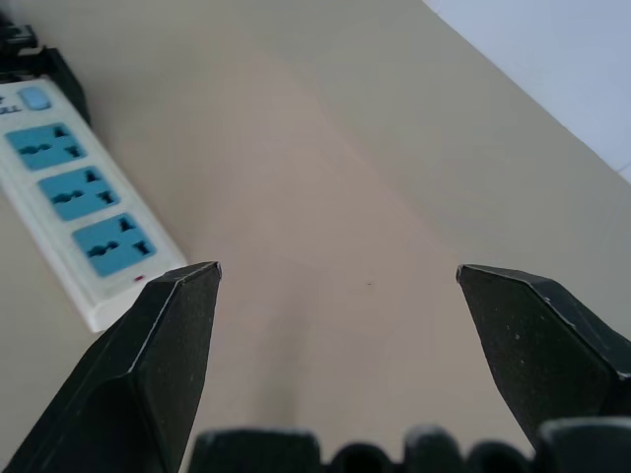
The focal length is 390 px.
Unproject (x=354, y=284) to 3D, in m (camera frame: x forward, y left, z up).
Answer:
(0.281, -0.032, -0.035)

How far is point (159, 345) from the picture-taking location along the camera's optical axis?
0.064 meters

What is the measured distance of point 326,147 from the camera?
0.356 metres

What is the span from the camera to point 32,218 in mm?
212

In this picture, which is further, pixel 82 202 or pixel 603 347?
pixel 82 202

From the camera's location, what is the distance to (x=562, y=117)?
0.497m

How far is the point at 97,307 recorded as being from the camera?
0.645 feet

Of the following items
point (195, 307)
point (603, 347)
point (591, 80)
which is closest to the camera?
point (603, 347)

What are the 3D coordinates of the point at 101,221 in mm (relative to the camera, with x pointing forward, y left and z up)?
(221, 119, 8)

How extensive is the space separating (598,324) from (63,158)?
26.9cm

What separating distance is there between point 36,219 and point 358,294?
0.201 meters

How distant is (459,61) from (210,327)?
0.551 metres

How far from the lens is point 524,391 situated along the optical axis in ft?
0.249

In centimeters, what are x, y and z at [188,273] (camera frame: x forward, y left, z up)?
(8.5, 2.6, -0.8)

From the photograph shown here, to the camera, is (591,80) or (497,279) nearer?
(497,279)

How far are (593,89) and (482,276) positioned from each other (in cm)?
51.7

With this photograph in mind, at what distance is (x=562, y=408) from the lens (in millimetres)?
66

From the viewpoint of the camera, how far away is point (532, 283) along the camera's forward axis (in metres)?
0.074

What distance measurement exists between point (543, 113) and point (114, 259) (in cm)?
55.8

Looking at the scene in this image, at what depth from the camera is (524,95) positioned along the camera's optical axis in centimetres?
53.4

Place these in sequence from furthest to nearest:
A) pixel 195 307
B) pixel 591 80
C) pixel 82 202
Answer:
pixel 591 80 > pixel 82 202 > pixel 195 307

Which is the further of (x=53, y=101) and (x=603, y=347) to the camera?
(x=53, y=101)

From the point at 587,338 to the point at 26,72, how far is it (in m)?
0.340
